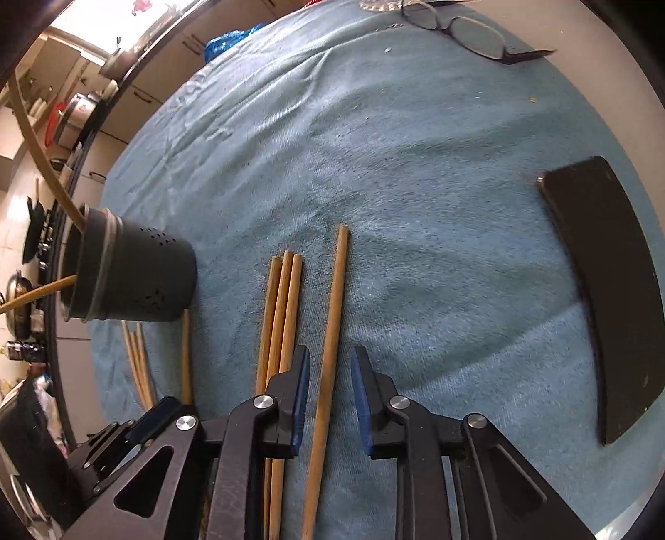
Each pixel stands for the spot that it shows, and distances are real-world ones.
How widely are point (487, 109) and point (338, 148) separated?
0.107 metres

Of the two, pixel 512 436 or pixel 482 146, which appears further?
pixel 482 146

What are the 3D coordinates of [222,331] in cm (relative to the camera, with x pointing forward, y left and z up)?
(16.4, 7.3, -3.1)

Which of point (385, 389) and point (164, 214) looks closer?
point (385, 389)

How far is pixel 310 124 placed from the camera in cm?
15.8

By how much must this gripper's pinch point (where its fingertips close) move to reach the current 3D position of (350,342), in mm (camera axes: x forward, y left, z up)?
(1, -11, 8)

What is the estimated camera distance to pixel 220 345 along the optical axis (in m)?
0.164

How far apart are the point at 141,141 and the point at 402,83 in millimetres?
436

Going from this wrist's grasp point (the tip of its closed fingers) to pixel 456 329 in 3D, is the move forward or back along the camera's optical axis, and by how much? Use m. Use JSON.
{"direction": "back", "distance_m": 0.019}

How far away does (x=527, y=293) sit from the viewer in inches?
3.83

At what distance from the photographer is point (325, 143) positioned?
0.496 feet

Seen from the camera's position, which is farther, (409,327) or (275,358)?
(275,358)

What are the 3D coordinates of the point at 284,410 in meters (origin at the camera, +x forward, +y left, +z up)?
(0.076, 0.014, -0.041)

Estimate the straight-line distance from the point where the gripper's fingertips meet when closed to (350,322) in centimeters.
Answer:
2.1

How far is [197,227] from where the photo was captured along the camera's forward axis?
189 millimetres

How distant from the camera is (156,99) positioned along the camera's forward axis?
827 millimetres

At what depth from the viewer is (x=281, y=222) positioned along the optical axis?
0.156 meters

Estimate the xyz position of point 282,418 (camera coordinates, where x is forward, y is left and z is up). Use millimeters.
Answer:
(74, 15, -43)

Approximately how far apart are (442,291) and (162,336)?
0.224m

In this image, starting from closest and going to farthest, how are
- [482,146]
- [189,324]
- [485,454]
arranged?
[485,454]
[482,146]
[189,324]

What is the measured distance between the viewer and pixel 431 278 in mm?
118

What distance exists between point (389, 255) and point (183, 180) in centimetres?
21.6

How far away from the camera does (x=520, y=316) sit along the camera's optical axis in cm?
9.8

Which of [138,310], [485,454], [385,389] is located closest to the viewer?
[485,454]

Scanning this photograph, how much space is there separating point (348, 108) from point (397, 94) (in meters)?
0.037

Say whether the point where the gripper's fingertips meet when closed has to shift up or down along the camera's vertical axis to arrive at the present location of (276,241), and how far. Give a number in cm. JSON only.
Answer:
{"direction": "up", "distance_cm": 6.5}

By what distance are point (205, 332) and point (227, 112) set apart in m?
0.216
